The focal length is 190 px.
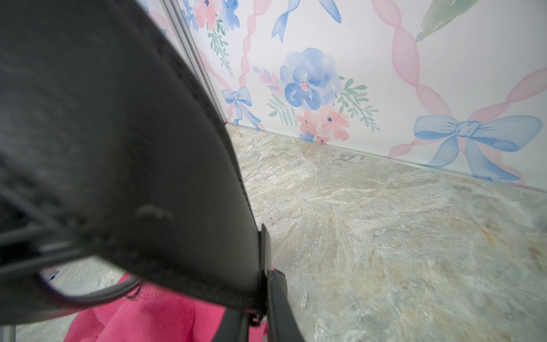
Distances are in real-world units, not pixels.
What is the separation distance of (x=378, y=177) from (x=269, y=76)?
0.35 meters

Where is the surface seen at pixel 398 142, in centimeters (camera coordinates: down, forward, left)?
(-5.9, 41.8, -30.0)

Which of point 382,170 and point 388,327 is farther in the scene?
point 382,170

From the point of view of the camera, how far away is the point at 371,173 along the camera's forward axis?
15.58 inches

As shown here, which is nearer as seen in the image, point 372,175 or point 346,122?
point 372,175

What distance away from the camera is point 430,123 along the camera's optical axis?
0.36 metres

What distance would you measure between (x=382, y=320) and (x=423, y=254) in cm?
11.1

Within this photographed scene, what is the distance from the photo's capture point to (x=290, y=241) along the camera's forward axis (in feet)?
1.14

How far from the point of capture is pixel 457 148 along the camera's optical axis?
14.20 inches

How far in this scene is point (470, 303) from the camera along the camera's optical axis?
237 mm

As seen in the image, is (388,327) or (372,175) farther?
(372,175)

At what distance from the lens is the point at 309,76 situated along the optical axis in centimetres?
44.6

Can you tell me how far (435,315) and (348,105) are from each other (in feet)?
1.20

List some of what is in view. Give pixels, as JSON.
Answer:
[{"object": "belt", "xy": [133, 148]}]

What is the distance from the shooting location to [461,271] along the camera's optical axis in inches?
10.18

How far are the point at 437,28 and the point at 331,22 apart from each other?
159 mm

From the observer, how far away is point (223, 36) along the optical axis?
52.3 cm

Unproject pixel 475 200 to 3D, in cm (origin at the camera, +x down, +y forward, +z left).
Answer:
(4.5, 31.3, -35.0)
